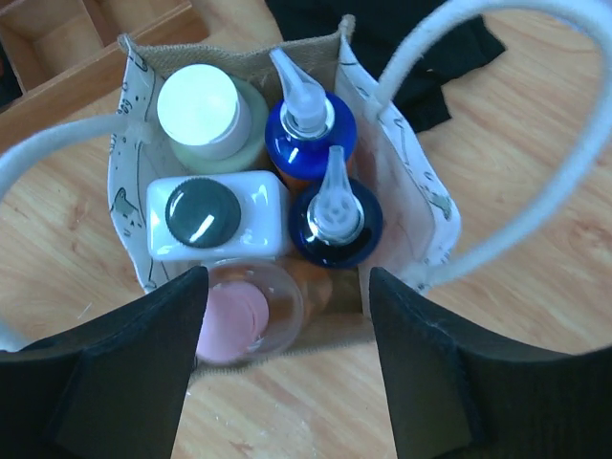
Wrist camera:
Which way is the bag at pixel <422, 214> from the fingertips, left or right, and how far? 7.9 centimetres to the right.
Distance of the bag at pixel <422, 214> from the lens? That's 22.8 centimetres.
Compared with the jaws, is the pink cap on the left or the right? left
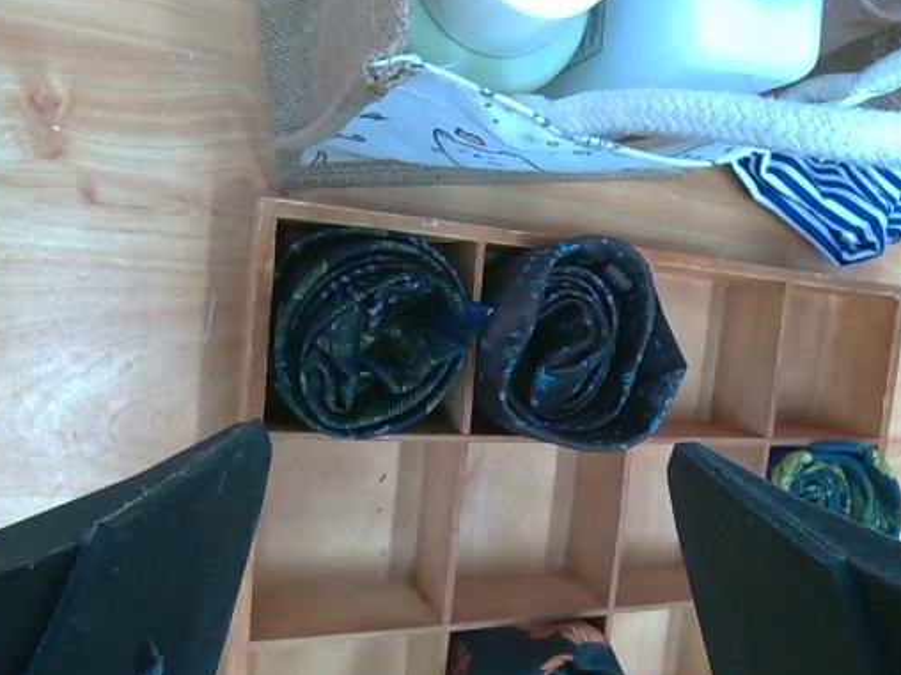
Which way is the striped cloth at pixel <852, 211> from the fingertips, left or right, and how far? 21.2 centimetres to the right.
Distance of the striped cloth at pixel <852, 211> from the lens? That's 38.9 centimetres.
